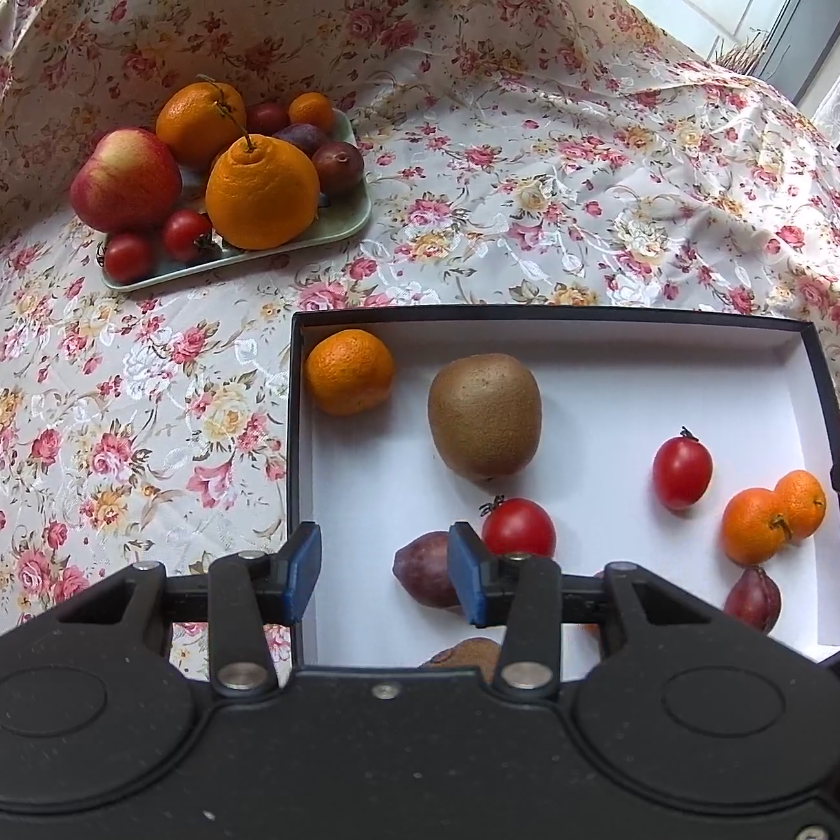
- Explaining to a person looking back at the camera: is the kiwi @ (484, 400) on their left or right relative to the apple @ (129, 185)?
= left
- Which way should the gripper drift, left or right, to steer clear of the apple?
= right
